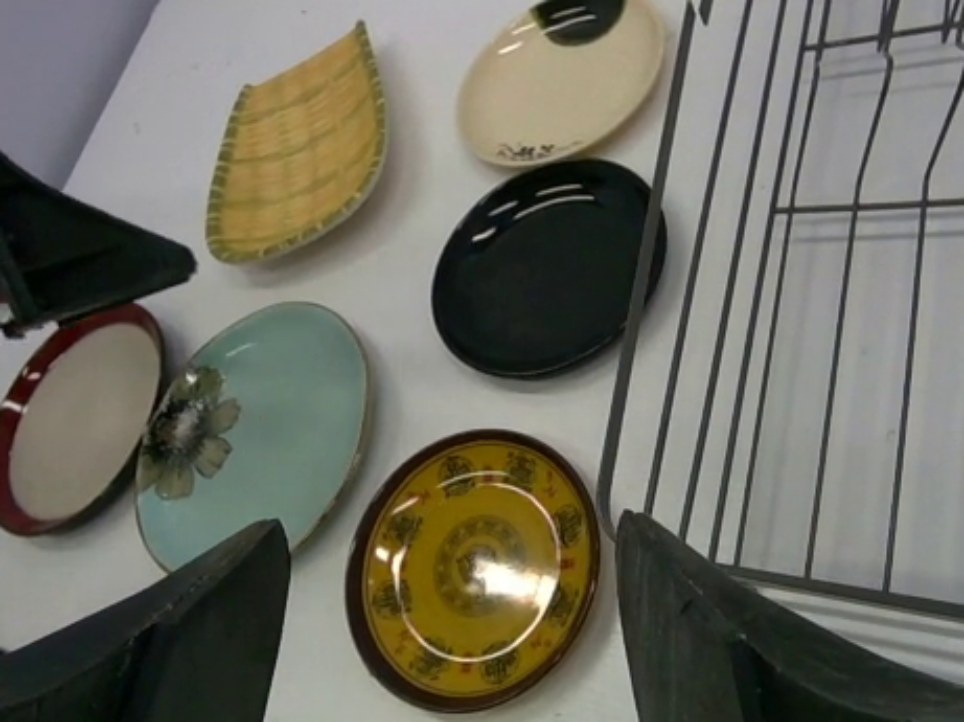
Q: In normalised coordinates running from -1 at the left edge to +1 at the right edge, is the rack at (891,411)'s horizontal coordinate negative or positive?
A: Positive
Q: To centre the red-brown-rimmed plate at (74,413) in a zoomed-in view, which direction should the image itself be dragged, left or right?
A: Right
